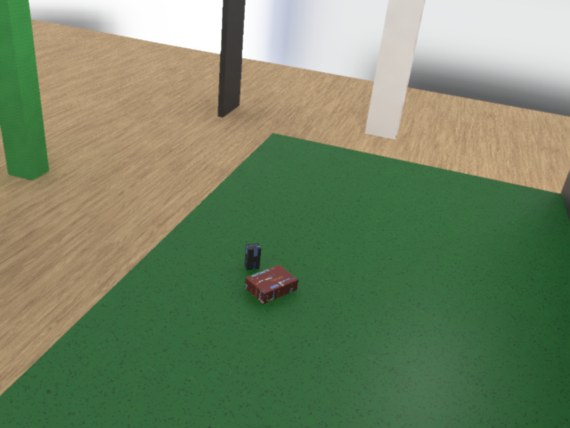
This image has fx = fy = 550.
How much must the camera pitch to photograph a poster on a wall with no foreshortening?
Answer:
approximately 29 deg
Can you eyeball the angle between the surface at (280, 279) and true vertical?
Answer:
approximately 90 deg
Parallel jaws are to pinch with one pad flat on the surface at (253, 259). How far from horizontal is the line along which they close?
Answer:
approximately 0 deg
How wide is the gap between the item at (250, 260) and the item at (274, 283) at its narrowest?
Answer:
approximately 4 cm
